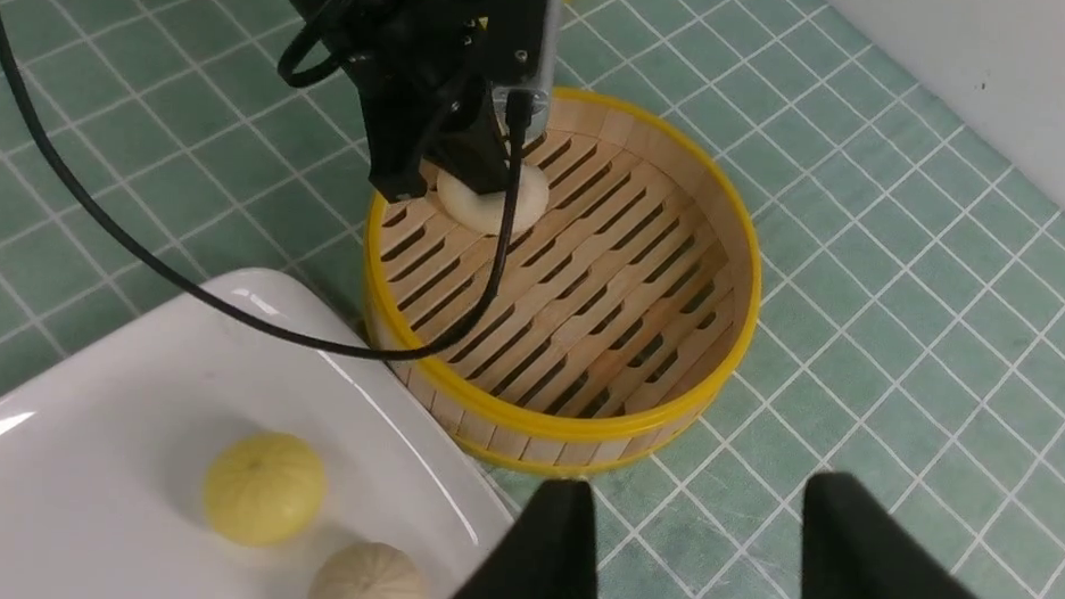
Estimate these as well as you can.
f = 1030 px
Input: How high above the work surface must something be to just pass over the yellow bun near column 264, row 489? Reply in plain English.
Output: It reaches 1.8 inches.
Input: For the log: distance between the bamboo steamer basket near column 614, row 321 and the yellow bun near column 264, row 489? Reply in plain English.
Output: About 8.3 inches apart.
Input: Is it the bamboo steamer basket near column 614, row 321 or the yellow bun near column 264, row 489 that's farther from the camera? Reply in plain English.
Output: That would be the bamboo steamer basket.
